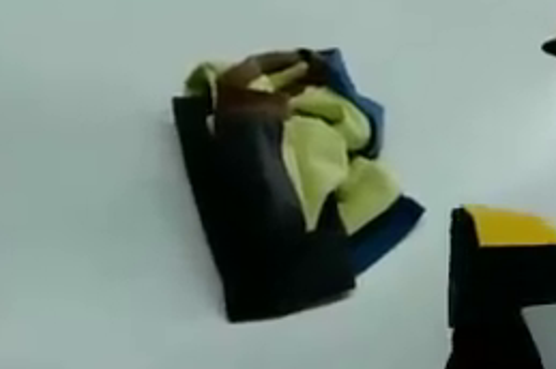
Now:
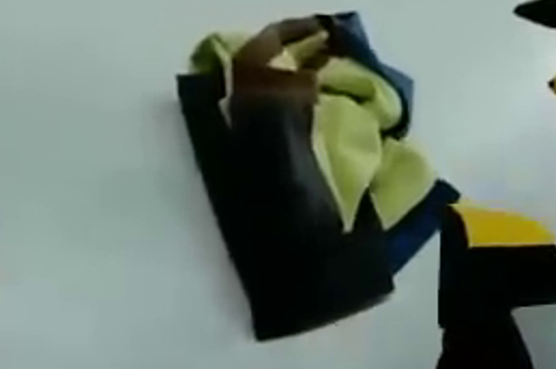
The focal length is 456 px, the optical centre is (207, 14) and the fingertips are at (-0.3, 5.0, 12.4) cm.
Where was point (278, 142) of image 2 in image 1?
[252, 152]
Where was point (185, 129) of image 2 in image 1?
[179, 144]
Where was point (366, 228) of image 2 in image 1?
[330, 231]
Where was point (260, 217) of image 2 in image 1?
[235, 216]
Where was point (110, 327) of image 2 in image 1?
[101, 309]
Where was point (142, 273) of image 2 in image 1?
[132, 265]
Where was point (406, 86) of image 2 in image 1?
[377, 113]
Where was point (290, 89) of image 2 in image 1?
[263, 105]
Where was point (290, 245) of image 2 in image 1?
[260, 243]
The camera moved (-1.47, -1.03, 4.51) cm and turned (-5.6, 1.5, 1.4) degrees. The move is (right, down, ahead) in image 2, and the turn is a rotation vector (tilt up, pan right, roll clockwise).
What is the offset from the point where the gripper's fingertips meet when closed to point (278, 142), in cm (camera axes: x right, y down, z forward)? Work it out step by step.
Same point in image 1: (252, 152)
Lens distortion: small
Corrected for the turn = (252, 152) rotated by (5.6, -1.5, -1.4) degrees = (242, 103)
Disparity in y = 103 − 142 = -39 px
Pixels from centre = 103 − 14 = 89 px
Depth = (focal length × move down − pixels from centre × move ahead) / disparity = (456 × (-1.03) − 89 × 4.51) / (-39) = (-469.68 − 401.39) / (-39) = -871.07 / (-39) = 22.3 cm
Right of the camera ≈ 3.5 cm
Down from the camera ≈ 6.5 cm
Offset = (right, down, depth) − fingertips = (3.5, 6.5, 22.3) − (-0.3, 5.0, 12.4) = (3.8, 1.5, 9.9) cm
Between the fingers? no
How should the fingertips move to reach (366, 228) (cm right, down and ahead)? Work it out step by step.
Same point in image 1: (330, 231)
Lens distortion: noticeable, but triangulation still works here
Corrected for the turn = (330, 231) rotated by (5.6, -1.5, -1.4) degrees = (317, 175)
Disparity in y = 175 − 228 = -53 px
Pixels from centre = 175 − 14 = 161 px
Depth = (focal length × move down − pixels from centre × move ahead) / disparity = (456 × (-1.03) − 161 × 4.51) / (-53) = (-469.68 − 726.11) / (-53) = -1195.79 / (-53) = 22.6 cm
Right of the camera ≈ 8.9 cm
Down from the camera ≈ 12.0 cm
Offset = (right, down, depth) − fingertips = (8.9, 12.0, 22.6) − (-0.3, 5.0, 12.4) = (9.2, 7.0, 10.2) cm
Between the fingers? no
